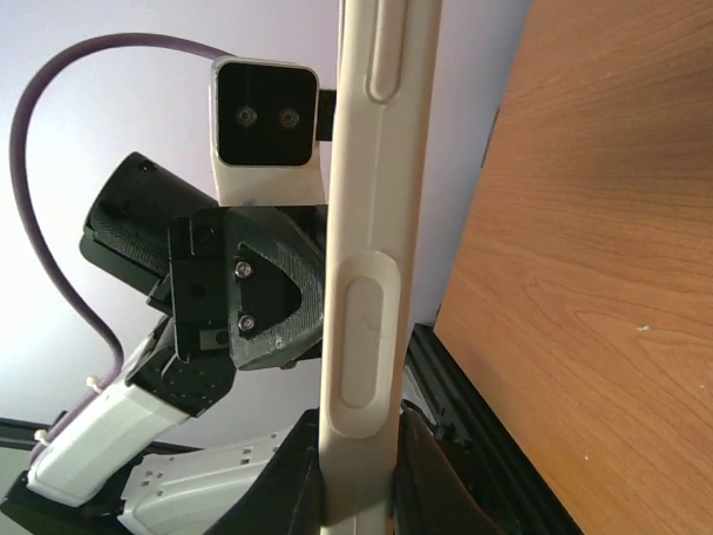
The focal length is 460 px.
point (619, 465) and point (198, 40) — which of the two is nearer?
point (619, 465)

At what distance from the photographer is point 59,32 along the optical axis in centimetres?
58.3

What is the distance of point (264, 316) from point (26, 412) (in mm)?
706

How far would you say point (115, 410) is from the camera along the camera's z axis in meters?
0.339

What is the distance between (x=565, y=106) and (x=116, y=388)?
17.71 inches

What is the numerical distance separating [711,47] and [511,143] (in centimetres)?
24.9

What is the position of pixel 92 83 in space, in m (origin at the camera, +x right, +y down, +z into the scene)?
(-0.339, -0.235, 0.582)

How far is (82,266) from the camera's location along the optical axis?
63.8 centimetres

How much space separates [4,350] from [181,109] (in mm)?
433

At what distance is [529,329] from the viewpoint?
0.400 meters

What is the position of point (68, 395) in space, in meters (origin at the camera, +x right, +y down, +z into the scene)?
(-0.428, 0.191, 0.672)

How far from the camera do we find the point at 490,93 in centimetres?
64.8

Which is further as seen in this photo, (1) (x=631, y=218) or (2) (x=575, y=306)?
(2) (x=575, y=306)

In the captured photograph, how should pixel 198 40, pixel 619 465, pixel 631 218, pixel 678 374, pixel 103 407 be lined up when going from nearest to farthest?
pixel 678 374
pixel 619 465
pixel 631 218
pixel 103 407
pixel 198 40

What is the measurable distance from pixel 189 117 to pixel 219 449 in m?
0.423

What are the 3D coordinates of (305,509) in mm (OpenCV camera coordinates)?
(-7, 31, 58)

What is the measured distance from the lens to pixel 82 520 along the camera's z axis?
1.259ft

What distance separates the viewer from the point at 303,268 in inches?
5.66

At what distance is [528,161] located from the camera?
47.2 centimetres

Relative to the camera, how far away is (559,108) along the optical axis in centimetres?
43.2

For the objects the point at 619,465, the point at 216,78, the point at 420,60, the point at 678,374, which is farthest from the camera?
the point at 619,465

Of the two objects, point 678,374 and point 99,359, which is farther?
point 99,359
